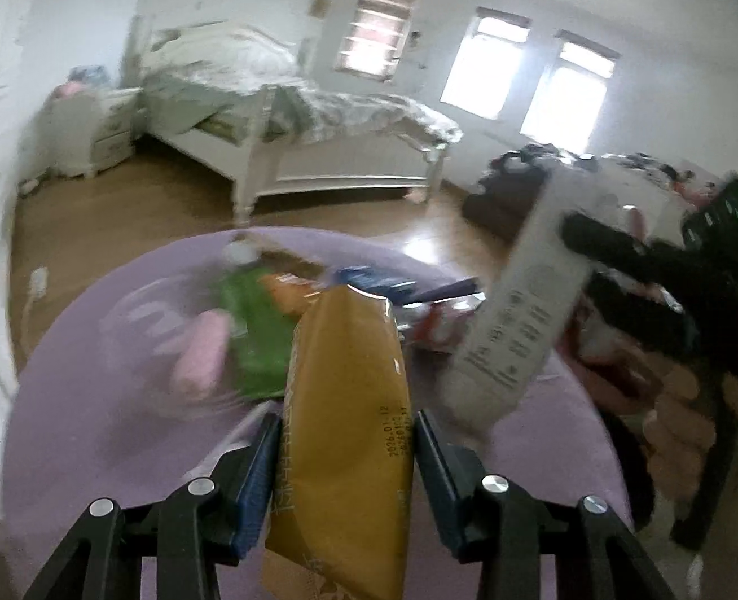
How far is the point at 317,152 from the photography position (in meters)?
1.71

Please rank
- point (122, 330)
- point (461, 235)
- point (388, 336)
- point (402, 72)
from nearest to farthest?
1. point (388, 336)
2. point (122, 330)
3. point (461, 235)
4. point (402, 72)

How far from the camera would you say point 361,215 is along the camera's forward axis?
216.1cm

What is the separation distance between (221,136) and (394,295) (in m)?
1.69

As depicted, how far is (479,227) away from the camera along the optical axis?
9.368 ft

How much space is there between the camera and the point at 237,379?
235mm

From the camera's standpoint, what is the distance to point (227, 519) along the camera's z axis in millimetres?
62

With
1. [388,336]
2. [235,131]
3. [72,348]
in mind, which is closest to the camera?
[388,336]

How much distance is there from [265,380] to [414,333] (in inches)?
5.76

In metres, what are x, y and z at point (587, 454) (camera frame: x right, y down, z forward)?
(0.225, 0.148, 0.276)

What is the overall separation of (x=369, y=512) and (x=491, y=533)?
0.03 m

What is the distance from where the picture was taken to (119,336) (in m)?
0.22

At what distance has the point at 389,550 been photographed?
0.07m

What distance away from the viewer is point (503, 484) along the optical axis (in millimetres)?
70

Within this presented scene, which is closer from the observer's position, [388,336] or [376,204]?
[388,336]

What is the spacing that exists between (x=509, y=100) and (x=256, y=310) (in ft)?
12.56

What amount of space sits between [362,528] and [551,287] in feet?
0.54

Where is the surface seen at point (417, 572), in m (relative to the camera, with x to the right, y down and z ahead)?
(0.032, 0.159, 0.158)

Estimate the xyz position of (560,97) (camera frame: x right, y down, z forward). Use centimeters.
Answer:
(194.5, -209.4, 268.2)

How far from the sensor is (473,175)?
345.6cm

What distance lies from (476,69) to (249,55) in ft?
7.87

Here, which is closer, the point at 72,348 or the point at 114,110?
the point at 72,348

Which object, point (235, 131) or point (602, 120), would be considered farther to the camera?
point (602, 120)
